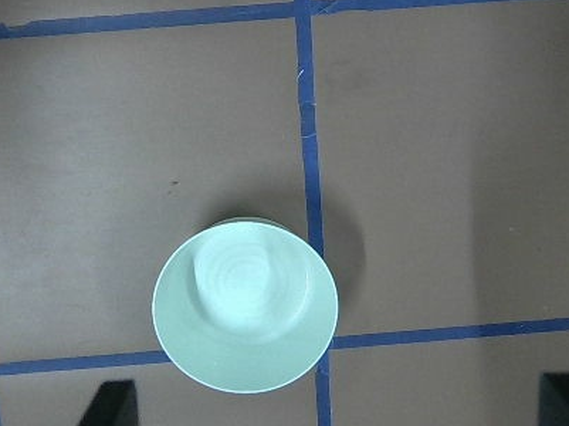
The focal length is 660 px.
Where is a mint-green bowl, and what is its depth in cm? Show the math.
Pixel: (246, 303)
Opposite edges: (173, 253), (317, 361)
Size in pixels = √((317 − 173)² + (361 − 253)²) = 180 px
Physical size ≈ 12.1 cm
Distance = focal length × physical size ÷ size in pixels = 660 × 12.1 ÷ 180 = 44.4 cm
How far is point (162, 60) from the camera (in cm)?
43.1
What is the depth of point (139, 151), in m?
0.444
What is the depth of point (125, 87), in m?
0.434
